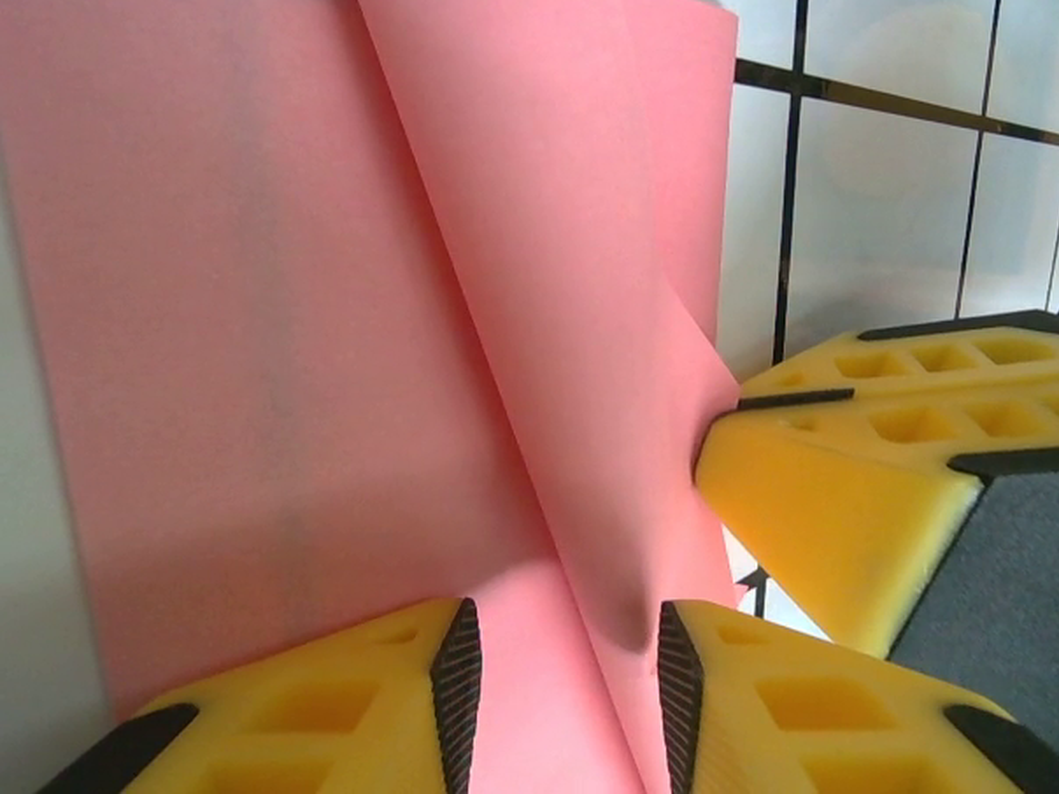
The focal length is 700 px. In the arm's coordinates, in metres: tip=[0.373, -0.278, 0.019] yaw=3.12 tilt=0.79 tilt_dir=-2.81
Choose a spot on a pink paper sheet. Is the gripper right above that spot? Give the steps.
Pink paper sheet: at (293, 456)
Spot straight below the gripper: (515, 599)
Gap right in the picture ≈ -0.031 m
Gap up in the picture ≈ 0.029 m
Picture right, in the arm's axes = (cos(yaw), sin(yaw)) = (cos(3.12), sin(3.12)) = (-1.000, 0.022)
Picture up, in the arm's axes = (-sin(yaw), cos(yaw)) = (-0.022, -1.000)
Move = gap right * picture right + gap up * picture up = -0.031 * (-1.000, 0.022) + 0.029 * (-0.022, -1.000) = (0.030, -0.030) m
Target = tip + move = (0.373, -0.278) + (0.030, -0.030) = (0.403, -0.308) m
Distance to move = sqrt(0.030^2 + (-0.030)^2) = 0.042 m
Lined up (within 0.02 m)? 0.042 >= 0.02, so no
